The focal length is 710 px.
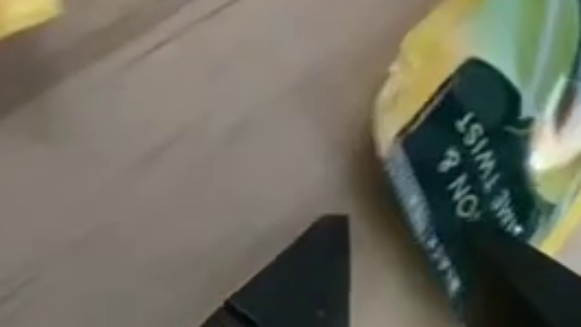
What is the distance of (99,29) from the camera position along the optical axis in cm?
8.1

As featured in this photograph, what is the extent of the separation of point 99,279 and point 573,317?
5.5cm

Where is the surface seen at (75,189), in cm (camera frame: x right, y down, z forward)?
(-2.4, 0.3, 8.4)

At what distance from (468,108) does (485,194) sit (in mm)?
17

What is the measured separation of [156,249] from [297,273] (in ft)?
0.065

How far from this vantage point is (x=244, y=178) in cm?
9.8

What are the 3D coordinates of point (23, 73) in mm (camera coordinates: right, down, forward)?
(-28, -10, 77)

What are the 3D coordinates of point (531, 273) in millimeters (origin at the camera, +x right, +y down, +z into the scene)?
(29, 13, 82)

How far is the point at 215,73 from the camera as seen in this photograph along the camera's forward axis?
0.297ft

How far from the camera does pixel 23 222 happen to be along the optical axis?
82 millimetres

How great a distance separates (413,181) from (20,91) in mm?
61

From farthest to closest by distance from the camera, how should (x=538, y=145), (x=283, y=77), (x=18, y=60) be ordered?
(x=538, y=145), (x=283, y=77), (x=18, y=60)

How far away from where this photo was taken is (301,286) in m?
0.080

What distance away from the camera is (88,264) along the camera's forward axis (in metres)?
0.088

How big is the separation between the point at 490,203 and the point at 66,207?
73 mm

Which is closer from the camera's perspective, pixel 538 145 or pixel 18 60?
pixel 18 60

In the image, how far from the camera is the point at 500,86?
0.120 meters

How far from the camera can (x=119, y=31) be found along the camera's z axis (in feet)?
0.269

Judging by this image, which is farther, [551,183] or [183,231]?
[551,183]

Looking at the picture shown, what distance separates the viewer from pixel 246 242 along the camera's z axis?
100mm

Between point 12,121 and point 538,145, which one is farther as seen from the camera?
point 538,145

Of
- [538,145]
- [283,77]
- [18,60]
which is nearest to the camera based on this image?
[18,60]

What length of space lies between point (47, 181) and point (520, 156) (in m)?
0.083
